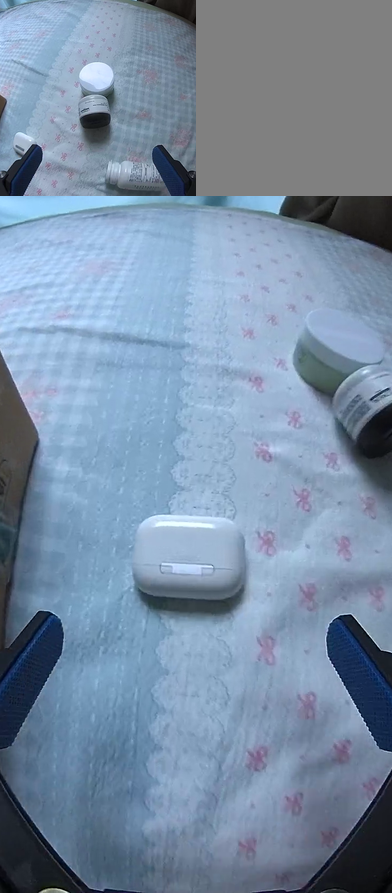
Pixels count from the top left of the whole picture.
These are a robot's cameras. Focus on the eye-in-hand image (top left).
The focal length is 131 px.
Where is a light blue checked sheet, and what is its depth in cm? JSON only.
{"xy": [170, 83], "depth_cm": 26.0}
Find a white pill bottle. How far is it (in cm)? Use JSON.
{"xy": [133, 174], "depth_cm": 16.8}
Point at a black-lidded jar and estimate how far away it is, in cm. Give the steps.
Pixel: (94, 111)
Opposite edges: (78, 114), (109, 109)
Size in pixels = √((109 − 78)² + (114 − 109)²) = 31 px
Actual size ≈ 5.0 cm
Distance = focal length × actual size / size in pixels = 131 × 5.0 / 31 = 21.1 cm
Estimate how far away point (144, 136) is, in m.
0.227
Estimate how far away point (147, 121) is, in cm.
23.5
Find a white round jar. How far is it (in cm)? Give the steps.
Pixel: (97, 78)
Opposite edges: (79, 78), (114, 79)
Size in pixels = √((114 − 79)² + (79 − 78)²) = 35 px
Actual size ≈ 6.4 cm
Distance = focal length × actual size / size in pixels = 131 × 6.4 / 35 = 24.0 cm
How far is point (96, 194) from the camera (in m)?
0.196
